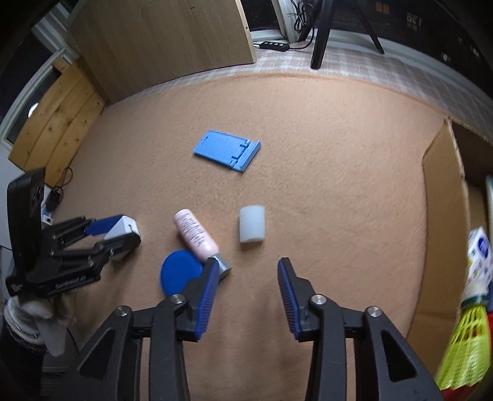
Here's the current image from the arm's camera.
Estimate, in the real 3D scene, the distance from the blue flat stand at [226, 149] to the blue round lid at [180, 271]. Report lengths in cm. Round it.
13 cm
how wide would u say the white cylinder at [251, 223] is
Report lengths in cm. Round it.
2 cm
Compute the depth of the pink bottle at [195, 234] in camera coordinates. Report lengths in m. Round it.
0.16 m
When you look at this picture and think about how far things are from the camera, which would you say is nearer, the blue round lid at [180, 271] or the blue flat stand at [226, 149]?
the blue round lid
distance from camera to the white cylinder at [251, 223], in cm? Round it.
15 cm
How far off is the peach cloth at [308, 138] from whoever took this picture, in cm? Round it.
18 cm
